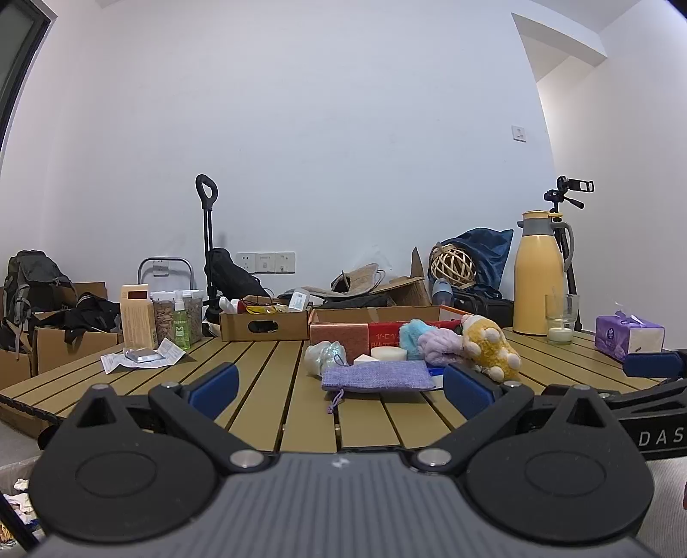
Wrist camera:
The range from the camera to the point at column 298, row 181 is 1.320 meters.
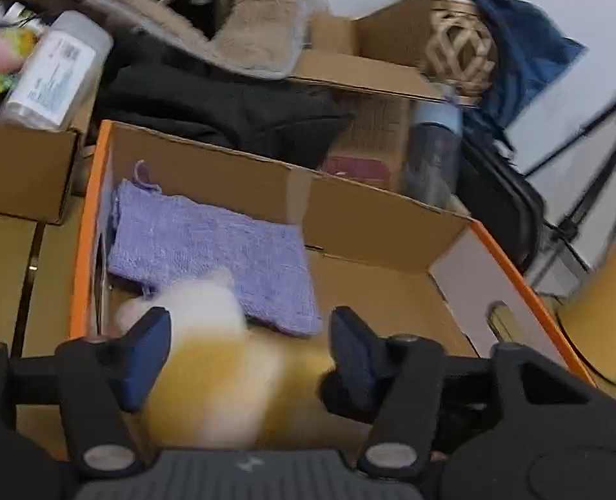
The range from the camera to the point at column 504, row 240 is 0.511 meters.
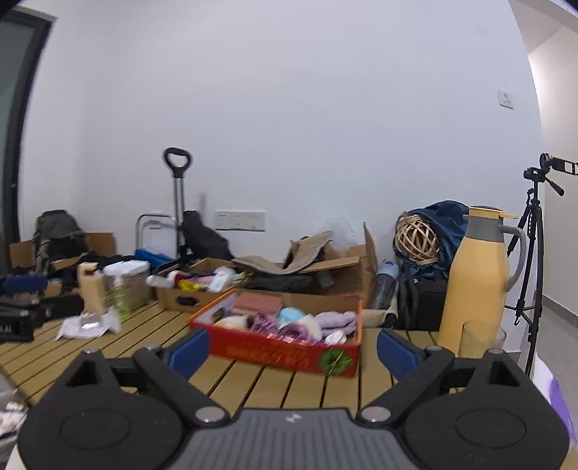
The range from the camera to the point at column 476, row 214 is 0.456 meters.
